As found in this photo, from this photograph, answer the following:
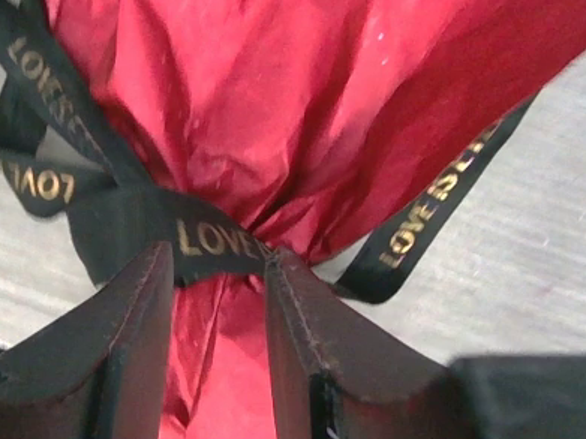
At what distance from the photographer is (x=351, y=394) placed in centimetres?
6.7

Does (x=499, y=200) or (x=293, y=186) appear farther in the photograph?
(x=499, y=200)

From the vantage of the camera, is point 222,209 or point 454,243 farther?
point 454,243

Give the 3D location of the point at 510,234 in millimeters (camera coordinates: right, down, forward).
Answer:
(99, 7, 311)

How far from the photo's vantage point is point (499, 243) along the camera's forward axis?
1.022 ft

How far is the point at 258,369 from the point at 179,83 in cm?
12.6

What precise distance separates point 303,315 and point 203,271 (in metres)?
0.162

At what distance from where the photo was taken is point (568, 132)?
30.7cm

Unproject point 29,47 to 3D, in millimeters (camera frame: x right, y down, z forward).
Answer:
(-115, -75, 270)

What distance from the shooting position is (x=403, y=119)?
268 mm

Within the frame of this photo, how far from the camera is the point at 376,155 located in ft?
0.904

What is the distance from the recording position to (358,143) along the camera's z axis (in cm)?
28.1

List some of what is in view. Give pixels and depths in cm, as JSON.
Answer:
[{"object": "black ribbon", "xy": [191, 229], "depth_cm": 26.2}]

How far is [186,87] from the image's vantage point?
27.6 centimetres

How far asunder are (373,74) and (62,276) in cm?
17.0

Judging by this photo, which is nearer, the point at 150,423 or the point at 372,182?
the point at 150,423

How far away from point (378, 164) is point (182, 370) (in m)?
0.119

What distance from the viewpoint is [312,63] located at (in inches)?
10.66
